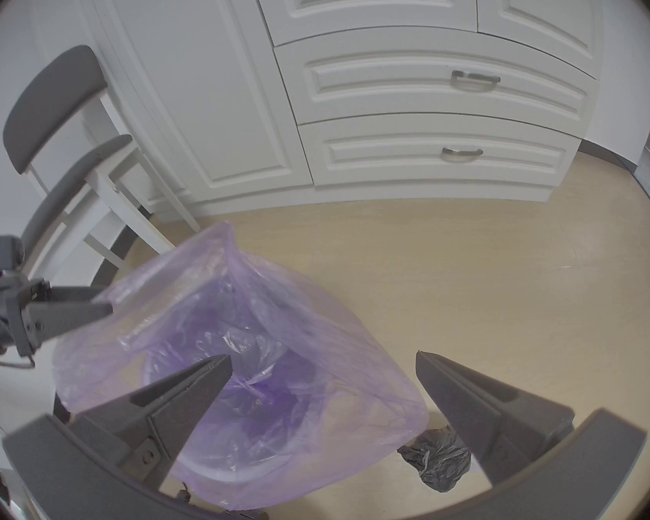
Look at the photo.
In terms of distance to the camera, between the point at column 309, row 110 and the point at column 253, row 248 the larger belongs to the point at column 253, row 248.
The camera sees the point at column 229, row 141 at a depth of forty-six centimetres.
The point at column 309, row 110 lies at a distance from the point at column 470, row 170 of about forty-four centimetres.
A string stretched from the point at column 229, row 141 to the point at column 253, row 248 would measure thirty-one centimetres.
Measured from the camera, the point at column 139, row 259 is seventy-one centimetres away.
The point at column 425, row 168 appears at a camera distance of forty-seven centimetres.
